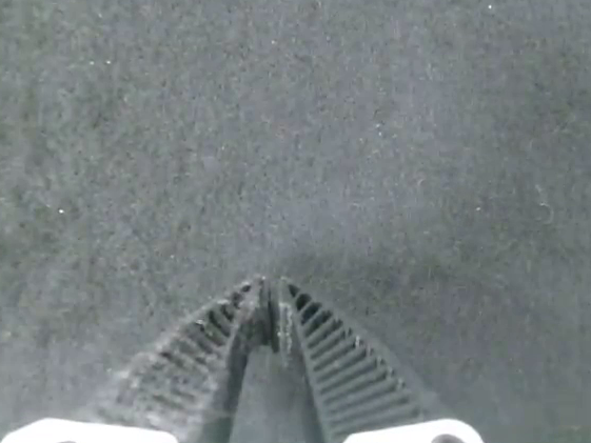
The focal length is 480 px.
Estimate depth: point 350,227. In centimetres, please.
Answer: Along the camera's viewing axis, point 350,227 is 15.5 cm out.
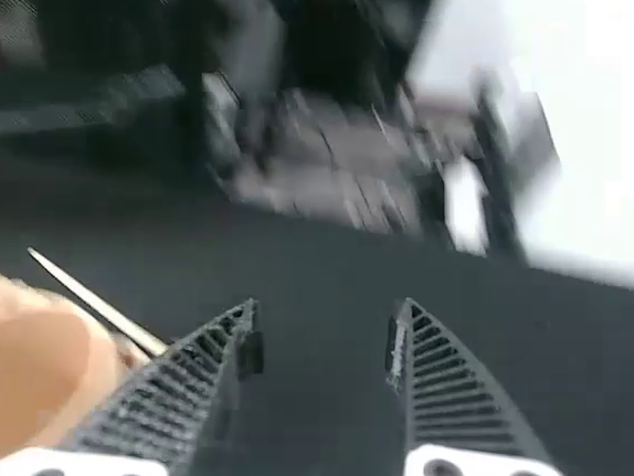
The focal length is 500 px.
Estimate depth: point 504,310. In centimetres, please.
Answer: Along the camera's viewing axis, point 504,310 is 42.7 cm out.
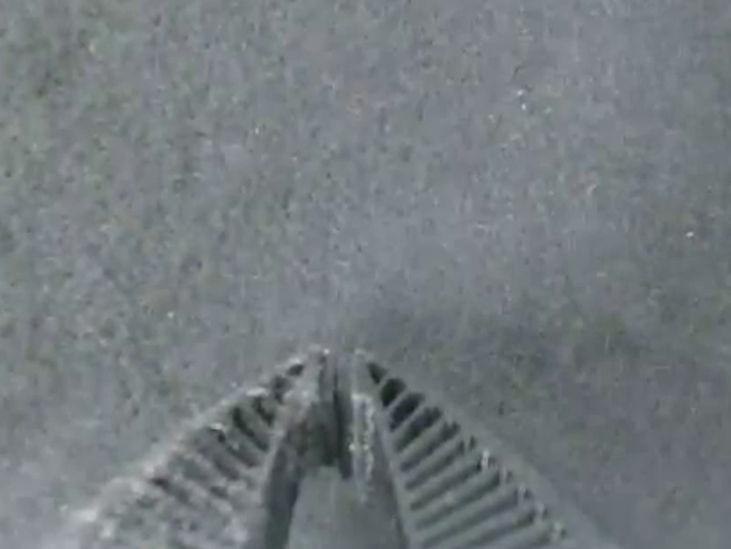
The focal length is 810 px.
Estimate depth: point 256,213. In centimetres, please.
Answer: Along the camera's viewing axis, point 256,213 is 15.8 cm out.
